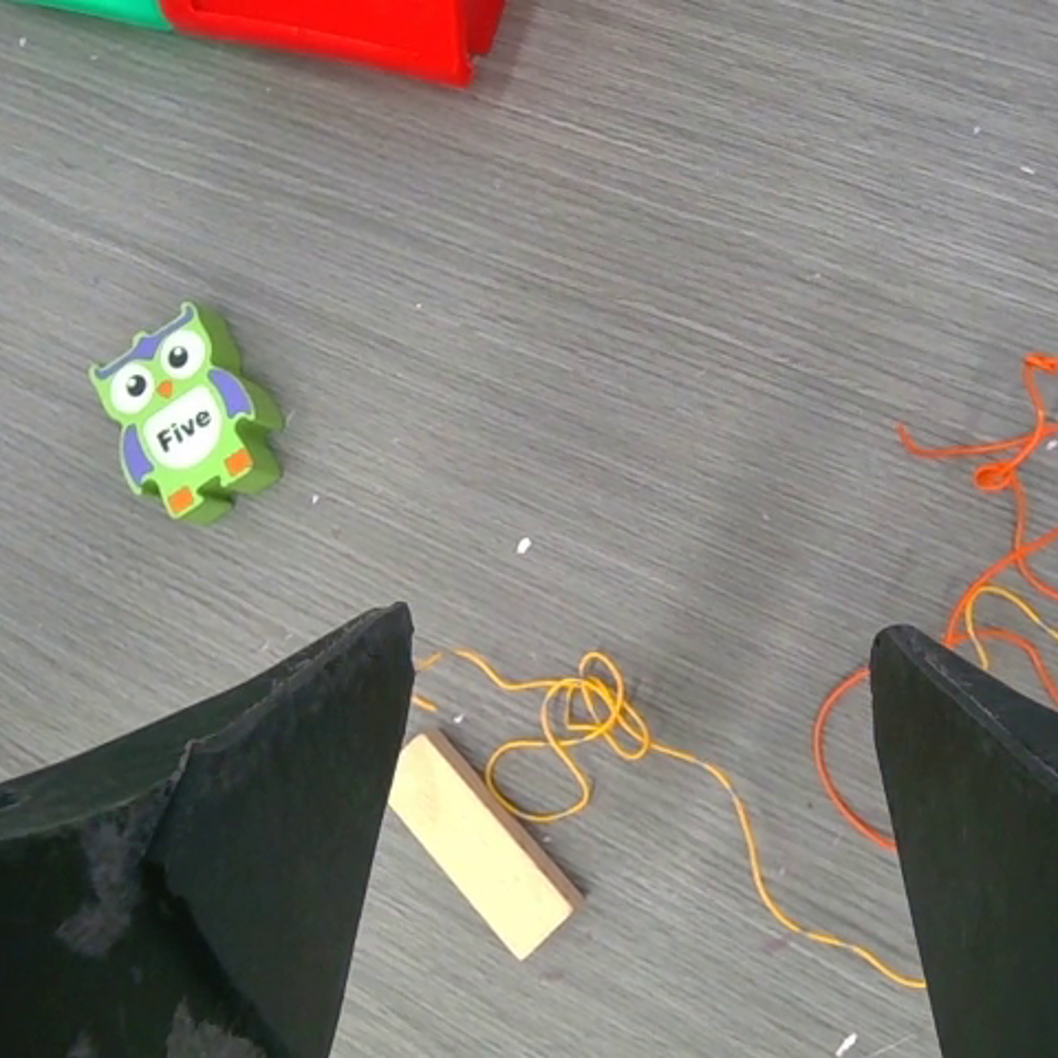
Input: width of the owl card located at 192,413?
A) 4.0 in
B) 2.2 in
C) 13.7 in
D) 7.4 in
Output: B
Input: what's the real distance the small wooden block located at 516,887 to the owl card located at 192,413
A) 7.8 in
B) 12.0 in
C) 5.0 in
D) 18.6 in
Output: A
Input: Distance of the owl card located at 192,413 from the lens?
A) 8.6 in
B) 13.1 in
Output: B
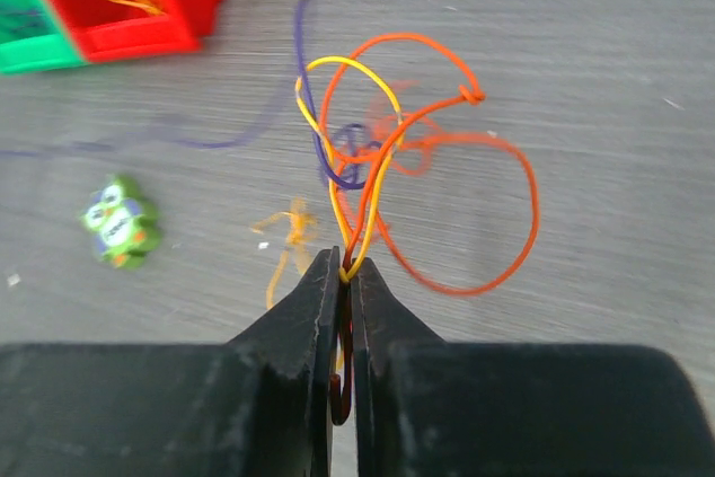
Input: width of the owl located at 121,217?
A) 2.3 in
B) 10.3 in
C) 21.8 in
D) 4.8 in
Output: A
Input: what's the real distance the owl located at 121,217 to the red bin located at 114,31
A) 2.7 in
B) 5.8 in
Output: B
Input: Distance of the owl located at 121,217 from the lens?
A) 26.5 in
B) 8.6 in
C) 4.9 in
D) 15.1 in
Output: D
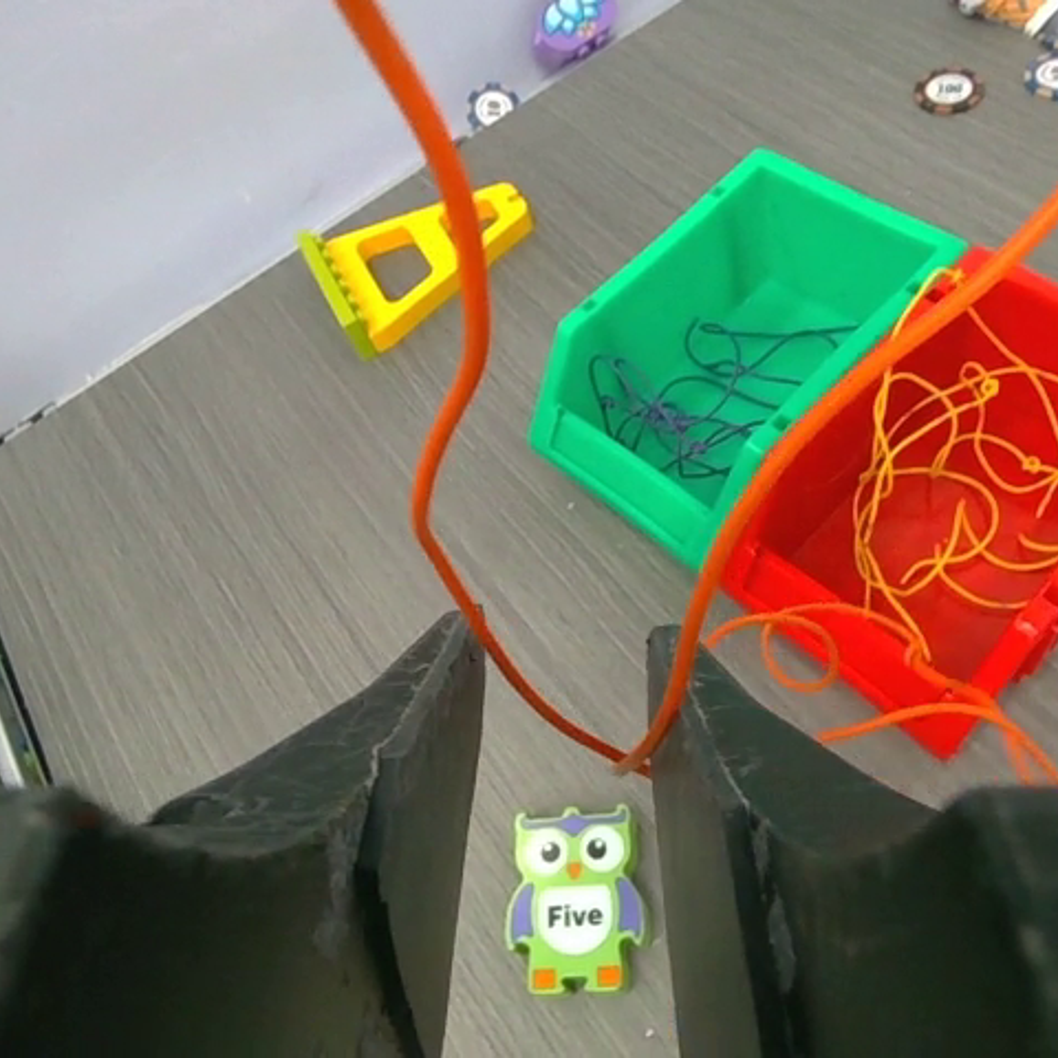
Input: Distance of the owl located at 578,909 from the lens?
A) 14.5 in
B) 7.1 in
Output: A
